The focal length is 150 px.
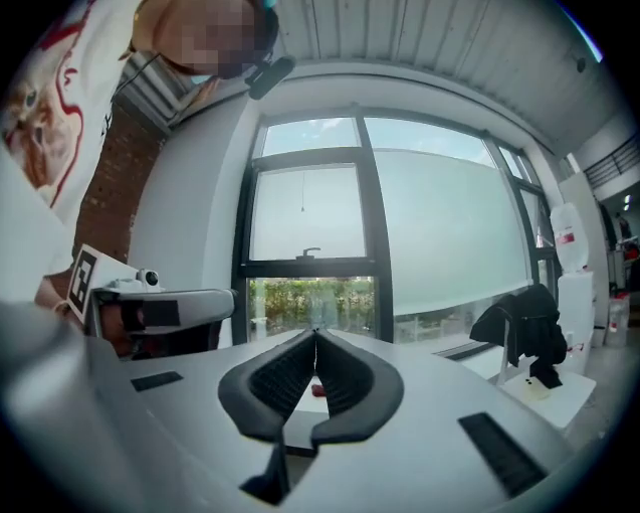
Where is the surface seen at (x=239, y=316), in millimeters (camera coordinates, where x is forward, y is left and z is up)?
(892, 525, -395)

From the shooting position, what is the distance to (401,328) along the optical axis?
855 millimetres

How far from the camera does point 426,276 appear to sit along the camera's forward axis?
2.868 ft

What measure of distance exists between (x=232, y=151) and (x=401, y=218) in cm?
125.6

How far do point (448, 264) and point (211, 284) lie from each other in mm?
1489

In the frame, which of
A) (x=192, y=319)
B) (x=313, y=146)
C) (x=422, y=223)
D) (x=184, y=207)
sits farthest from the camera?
(x=313, y=146)

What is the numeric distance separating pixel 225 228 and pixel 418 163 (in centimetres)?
153.3

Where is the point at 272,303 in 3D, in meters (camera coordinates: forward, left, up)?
(0.985, 0.321, -0.320)

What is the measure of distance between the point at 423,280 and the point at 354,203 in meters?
0.686

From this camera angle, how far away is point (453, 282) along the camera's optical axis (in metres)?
0.847

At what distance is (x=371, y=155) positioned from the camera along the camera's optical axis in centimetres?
93.7

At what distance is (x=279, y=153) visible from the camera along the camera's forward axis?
1.072 metres

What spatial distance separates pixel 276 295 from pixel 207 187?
0.816m

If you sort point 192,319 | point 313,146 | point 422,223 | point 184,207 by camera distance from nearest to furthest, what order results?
point 192,319
point 184,207
point 422,223
point 313,146

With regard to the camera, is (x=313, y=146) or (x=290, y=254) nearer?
(x=290, y=254)

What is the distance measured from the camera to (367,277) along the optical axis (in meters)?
0.942

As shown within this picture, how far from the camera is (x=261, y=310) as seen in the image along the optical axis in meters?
0.985

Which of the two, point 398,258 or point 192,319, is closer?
point 192,319

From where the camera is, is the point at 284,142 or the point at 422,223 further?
the point at 284,142

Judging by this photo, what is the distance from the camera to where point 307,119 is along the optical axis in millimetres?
1174

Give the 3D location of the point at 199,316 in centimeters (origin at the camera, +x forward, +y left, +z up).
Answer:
(9.4, 9.2, -4.7)

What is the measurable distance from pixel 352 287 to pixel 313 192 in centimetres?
69.9

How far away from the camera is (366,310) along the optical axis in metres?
0.915
